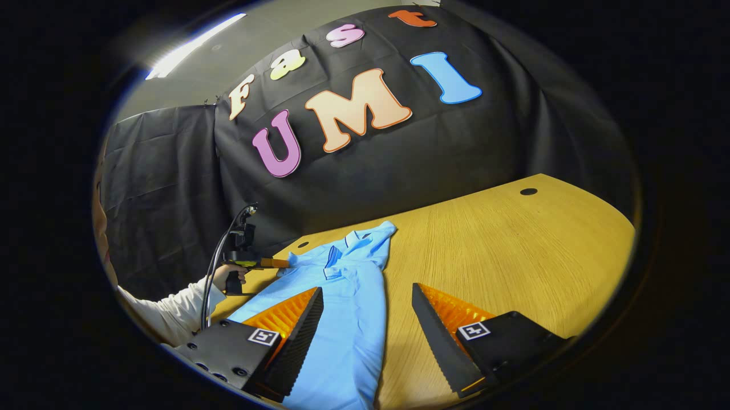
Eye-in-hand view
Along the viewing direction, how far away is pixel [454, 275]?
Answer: Pixel [454, 275] sits about 0.250 metres away.
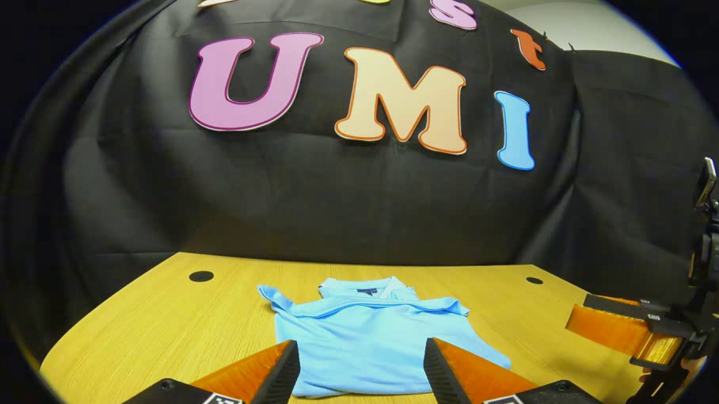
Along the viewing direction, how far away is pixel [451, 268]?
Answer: Pixel [451, 268] sits about 0.586 metres away.
